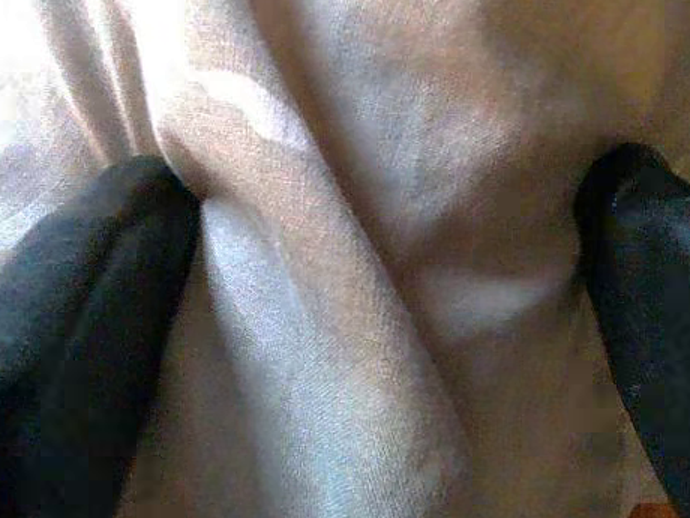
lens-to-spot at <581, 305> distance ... 91 mm
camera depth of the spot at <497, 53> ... 70 mm
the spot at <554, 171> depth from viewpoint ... 80 mm
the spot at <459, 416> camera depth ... 82 mm
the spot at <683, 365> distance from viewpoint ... 67 mm
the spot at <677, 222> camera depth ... 69 mm
